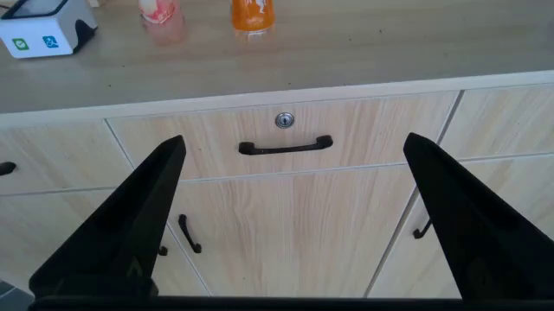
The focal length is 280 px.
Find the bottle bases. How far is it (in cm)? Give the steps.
Pixel: (253, 14)
Edge pixels: (231, 17), (274, 17)
Size in pixels = 274 - 231 = 43 px
Physical size ≈ 6.5 cm
Distance from the camera = focal length · physical size / size in pixels = 280 · 6.5 / 43 = 42.3 cm
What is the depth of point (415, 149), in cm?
11.6
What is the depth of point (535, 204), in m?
0.549
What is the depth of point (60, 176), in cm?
40.8
